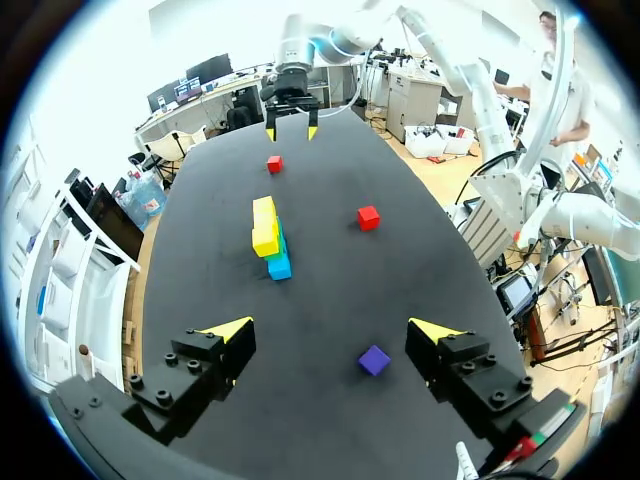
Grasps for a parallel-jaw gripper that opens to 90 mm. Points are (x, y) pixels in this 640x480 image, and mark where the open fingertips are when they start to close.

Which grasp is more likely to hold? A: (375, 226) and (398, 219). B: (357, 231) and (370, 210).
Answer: B

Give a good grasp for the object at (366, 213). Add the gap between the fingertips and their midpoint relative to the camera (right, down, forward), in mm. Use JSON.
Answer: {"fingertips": [[352, 213], [386, 225]], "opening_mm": 68, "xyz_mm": [74, -48, 390]}

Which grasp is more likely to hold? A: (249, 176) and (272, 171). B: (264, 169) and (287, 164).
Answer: B

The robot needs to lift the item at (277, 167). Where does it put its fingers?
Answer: [[264, 170], [287, 164]]

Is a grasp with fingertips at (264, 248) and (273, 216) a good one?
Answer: No

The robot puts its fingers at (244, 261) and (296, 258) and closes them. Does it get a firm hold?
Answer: No

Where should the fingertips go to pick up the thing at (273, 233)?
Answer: [[250, 238], [288, 225]]

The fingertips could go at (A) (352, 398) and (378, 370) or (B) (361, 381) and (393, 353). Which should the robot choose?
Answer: B

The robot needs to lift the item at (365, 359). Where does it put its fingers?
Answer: [[357, 374], [385, 348]]

